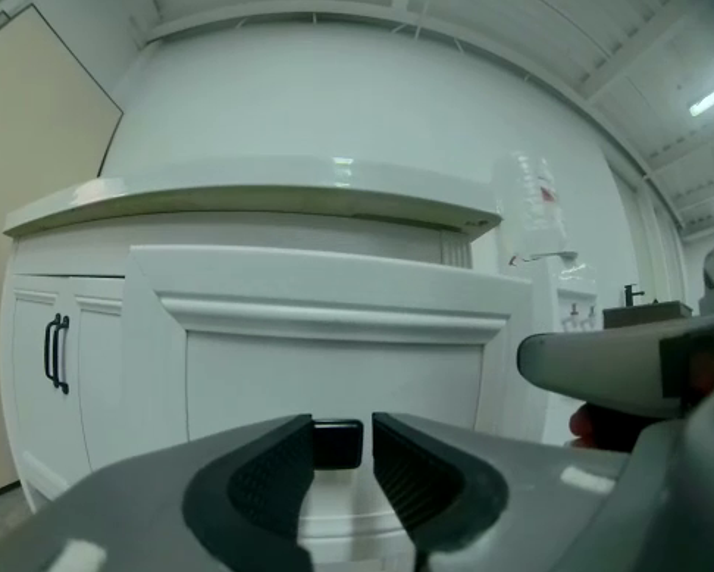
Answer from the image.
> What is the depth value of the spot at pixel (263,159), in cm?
21.6 cm.
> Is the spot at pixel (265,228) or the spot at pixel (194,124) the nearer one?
The spot at pixel (265,228).
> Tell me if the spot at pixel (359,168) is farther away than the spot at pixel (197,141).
No.
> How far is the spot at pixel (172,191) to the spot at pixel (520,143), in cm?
156.0 cm.
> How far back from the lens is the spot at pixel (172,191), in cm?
19.9 cm.
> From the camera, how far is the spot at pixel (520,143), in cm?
100.4 cm.
